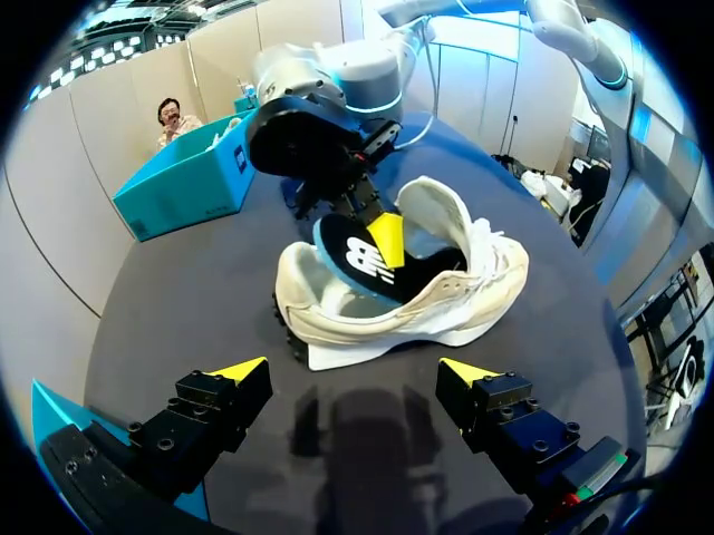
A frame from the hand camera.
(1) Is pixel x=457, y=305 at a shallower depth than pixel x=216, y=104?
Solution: Yes.
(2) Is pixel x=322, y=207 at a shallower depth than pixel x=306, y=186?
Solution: No.
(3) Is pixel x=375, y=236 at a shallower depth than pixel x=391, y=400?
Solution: Yes.
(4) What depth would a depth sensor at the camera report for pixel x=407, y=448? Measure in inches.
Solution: 6.6 inches.
